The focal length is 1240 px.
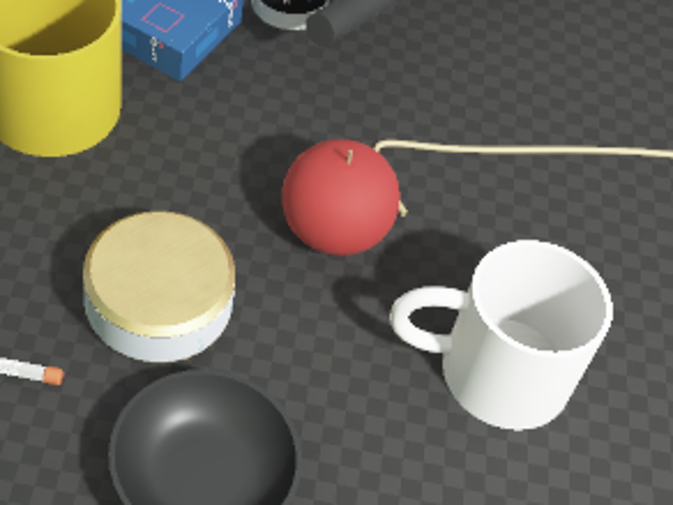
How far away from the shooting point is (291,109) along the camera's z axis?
0.814 m

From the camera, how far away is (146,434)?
652 millimetres

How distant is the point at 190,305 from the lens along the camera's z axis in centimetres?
67.3

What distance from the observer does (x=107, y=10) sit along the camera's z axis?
2.479 ft

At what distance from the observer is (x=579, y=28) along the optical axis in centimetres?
89.6

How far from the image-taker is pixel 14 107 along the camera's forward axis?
72.9cm

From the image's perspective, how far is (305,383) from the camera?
0.695 meters

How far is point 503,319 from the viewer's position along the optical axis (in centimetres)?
73.5

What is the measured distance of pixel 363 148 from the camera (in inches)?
28.43
